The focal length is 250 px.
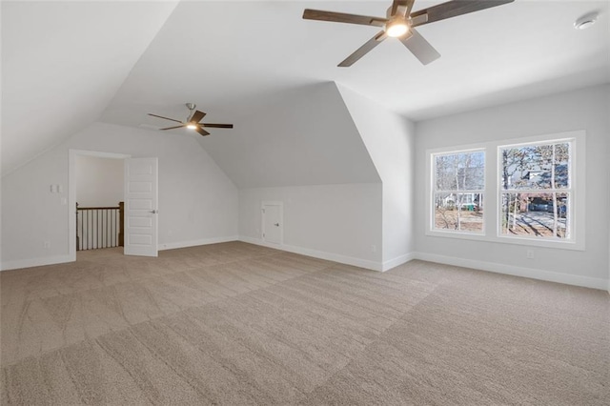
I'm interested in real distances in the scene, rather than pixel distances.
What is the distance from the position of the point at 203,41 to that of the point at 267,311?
2881mm

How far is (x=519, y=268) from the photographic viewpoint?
411cm

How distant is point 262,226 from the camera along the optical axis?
681 centimetres

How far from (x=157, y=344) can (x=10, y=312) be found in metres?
2.03

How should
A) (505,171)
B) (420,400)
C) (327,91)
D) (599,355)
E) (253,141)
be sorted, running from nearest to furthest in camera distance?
(420,400)
(599,355)
(327,91)
(505,171)
(253,141)

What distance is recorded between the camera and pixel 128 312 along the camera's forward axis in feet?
9.18

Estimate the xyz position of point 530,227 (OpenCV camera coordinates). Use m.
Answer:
(3.73, 0.40, 4.14)

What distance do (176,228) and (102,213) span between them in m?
2.03

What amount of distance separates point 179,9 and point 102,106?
3136 millimetres

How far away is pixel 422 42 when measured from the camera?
1.96 m

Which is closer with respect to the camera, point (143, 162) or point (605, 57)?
point (605, 57)

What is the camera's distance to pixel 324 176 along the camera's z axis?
508 centimetres

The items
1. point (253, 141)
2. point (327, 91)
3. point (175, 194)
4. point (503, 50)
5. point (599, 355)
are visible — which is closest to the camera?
point (599, 355)

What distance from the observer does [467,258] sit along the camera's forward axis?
462cm

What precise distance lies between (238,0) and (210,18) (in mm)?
360

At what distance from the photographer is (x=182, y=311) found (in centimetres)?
284

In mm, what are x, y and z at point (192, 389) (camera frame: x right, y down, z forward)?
(-763, 1259, 1690)

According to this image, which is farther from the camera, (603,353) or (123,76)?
(123,76)

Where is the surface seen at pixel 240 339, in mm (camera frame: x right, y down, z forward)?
(-587, 1249, 2285)

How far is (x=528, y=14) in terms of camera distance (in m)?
2.13

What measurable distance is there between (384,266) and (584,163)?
10.6ft

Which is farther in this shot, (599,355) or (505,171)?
(505,171)

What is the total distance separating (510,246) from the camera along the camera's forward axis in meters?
4.21
